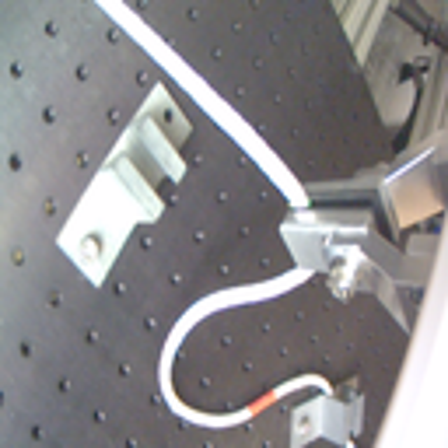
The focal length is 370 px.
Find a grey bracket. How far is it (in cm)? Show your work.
Pixel: (124, 194)
Edge pixels: (103, 169), (162, 206)
Apparent size = sqrt((162 - 103)^2 + (206 - 169)^2) = 70 px
Actual size ≈ 3.2 cm
Distance from the camera = focal length * actual size / apparent size = 370 * 3.2 / 70 = 16.9 cm
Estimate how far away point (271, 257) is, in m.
0.259
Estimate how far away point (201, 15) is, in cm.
22.3
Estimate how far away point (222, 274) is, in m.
0.236
